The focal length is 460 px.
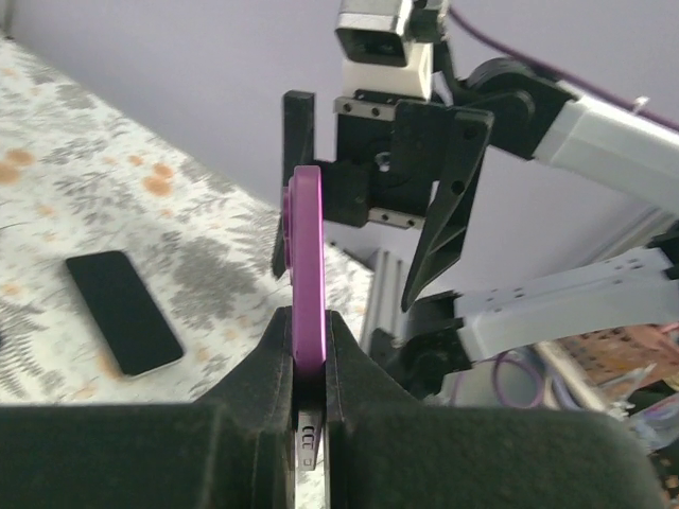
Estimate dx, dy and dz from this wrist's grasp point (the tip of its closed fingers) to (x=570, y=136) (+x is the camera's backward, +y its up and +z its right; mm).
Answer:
(-208, 111, 185)

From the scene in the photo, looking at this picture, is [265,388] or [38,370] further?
[38,370]

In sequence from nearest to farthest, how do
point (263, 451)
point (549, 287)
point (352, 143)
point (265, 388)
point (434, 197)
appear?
1. point (263, 451)
2. point (265, 388)
3. point (434, 197)
4. point (352, 143)
5. point (549, 287)

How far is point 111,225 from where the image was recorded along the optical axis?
52.2cm

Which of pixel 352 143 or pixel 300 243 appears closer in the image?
pixel 300 243

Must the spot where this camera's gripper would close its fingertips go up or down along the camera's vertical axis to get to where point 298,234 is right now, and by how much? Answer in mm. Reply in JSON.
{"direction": "up", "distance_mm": 25}

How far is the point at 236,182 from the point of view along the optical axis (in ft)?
2.604

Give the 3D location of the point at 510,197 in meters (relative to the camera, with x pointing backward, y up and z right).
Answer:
(-0.759, 0.093, 0.279)

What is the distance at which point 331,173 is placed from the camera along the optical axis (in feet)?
1.098

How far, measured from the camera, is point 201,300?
20.44 inches

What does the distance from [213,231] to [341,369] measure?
55.3 centimetres

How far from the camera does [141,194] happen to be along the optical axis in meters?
0.586

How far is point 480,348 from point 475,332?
1.9 centimetres

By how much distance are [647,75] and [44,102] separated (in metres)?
0.825

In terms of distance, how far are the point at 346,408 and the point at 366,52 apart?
261mm

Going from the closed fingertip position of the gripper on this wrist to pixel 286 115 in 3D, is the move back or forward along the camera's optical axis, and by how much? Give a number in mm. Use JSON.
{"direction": "forward", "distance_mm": 158}

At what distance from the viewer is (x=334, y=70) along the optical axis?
2.278ft

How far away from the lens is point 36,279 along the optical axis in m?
0.422

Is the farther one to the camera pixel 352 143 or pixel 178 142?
pixel 178 142

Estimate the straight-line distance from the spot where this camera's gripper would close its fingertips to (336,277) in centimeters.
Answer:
55.0

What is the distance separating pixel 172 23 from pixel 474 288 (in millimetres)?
678

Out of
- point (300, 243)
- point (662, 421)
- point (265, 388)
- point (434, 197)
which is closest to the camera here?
point (265, 388)

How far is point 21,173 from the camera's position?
500 mm

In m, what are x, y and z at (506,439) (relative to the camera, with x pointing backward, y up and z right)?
(-0.033, -0.013, 0.012)

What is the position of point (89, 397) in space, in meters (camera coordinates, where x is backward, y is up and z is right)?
(-0.376, -0.122, -0.213)

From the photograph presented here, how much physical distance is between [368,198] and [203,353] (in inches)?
10.01

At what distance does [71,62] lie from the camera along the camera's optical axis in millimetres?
736
